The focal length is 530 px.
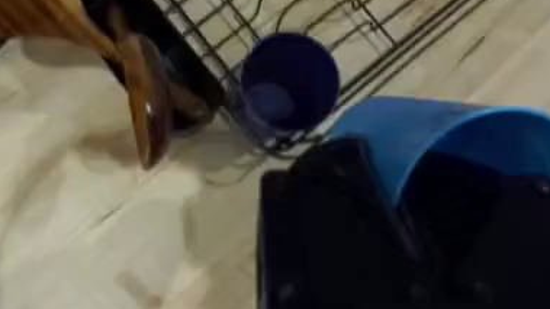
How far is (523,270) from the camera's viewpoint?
0.13 metres

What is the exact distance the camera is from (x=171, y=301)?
1.513 ft

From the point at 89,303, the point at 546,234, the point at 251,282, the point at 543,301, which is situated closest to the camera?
the point at 543,301

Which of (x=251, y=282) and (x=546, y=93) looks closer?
(x=251, y=282)

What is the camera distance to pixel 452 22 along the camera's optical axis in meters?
0.57

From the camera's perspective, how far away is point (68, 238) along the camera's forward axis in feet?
1.47

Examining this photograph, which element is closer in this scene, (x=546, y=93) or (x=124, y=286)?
(x=124, y=286)

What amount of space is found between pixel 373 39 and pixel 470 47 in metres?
0.11

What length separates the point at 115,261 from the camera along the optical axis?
0.46 m

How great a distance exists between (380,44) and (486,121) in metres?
0.36

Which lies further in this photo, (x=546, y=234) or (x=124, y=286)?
(x=124, y=286)

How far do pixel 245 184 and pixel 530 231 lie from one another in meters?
0.36

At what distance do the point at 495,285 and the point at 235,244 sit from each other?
0.37 metres

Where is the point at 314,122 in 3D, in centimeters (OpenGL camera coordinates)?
(3.0, 2.5, -41.5)

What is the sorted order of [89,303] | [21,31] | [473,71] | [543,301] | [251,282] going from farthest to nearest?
[473,71]
[251,282]
[89,303]
[21,31]
[543,301]

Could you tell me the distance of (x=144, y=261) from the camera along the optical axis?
460mm

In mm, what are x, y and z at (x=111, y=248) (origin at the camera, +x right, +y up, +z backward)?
(-142, -81, -456)

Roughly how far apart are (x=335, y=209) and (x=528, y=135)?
92 millimetres

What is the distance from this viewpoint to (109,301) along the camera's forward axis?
0.45m

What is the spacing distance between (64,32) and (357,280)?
273 millimetres

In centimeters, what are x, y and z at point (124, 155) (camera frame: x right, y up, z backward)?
(-13.6, -0.1, -46.9)

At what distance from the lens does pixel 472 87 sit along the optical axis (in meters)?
0.56

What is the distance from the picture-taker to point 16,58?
0.46 meters
